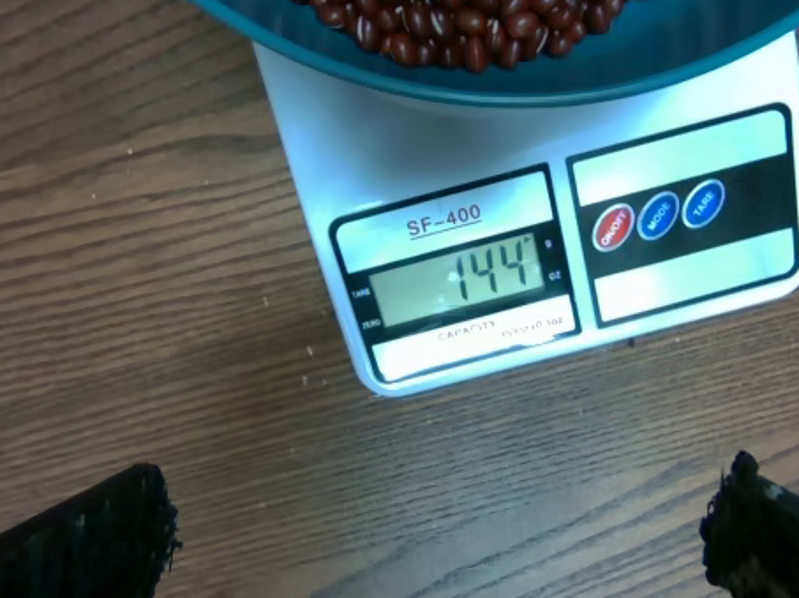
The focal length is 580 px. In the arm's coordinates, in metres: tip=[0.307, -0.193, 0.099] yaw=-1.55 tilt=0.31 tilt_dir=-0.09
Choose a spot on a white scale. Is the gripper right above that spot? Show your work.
White scale: at (531, 233)
Where the gripper would land: (441, 357)
Offset right in the image ≈ 0.028 m
Offset up in the image ≈ 0.040 m
Image right, in the arm's axes = (cos(yaw), sin(yaw)) = (cos(-1.55), sin(-1.55)) = (0.021, -1.000)
Image up, in the arm's axes = (-sin(yaw), cos(yaw)) = (1.000, 0.021)
Move = offset right × image right + offset up × image up = 0.028 × (0.021, -1.000) + 0.040 × (1.000, 0.021) = (0.041, -0.027) m
Target = tip + move = (0.307, -0.193) + (0.041, -0.027) = (0.348, -0.220) m
Length of the move = √(0.041² + (-0.027)²) = 0.049 m
Lined up (within 0.02 m)? 0.049 ≥ 0.02, so no
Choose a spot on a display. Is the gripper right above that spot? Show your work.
Display: at (489, 270)
Where the gripper would land: (441, 357)
Offset right in the image ≈ 0.016 m
Offset up in the image ≈ 0.029 m
Image right, in the arm's axes = (cos(yaw), sin(yaw)) = (cos(-1.55), sin(-1.55)) = (0.021, -1.000)
Image up, in the arm's axes = (-sin(yaw), cos(yaw)) = (1.000, 0.021)
Move = offset right × image right + offset up × image up = 0.016 × (0.021, -1.000) + 0.029 × (1.000, 0.021) = (0.029, -0.015) m
Target = tip + move = (0.307, -0.193) + (0.029, -0.015) = (0.336, -0.208) m
Length of the move = √(0.029² + (-0.015)²) = 0.033 m
Lined up (within 0.02 m)? 0.033 ≥ 0.02, so no
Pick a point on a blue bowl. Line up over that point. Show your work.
Blue bowl: at (720, 32)
Where the gripper would land: (441, 357)
Offset right in the image ≈ 0.047 m
Offset up in the image ≈ 0.078 m
Image right, in the arm's axes = (cos(yaw), sin(yaw)) = (cos(-1.55), sin(-1.55)) = (0.021, -1.000)
Image up, in the arm's axes = (-sin(yaw), cos(yaw)) = (1.000, 0.021)
Move = offset right × image right + offset up × image up = 0.047 × (0.021, -1.000) + 0.078 × (1.000, 0.021) = (0.079, -0.045) m
Target = tip + move = (0.307, -0.193) + (0.079, -0.045) = (0.386, -0.238) m
Length of the move = √(0.079² + (-0.045)²) = 0.091 m
Already lined up (within 0.02 m)? 0.091 ≥ 0.02, so no
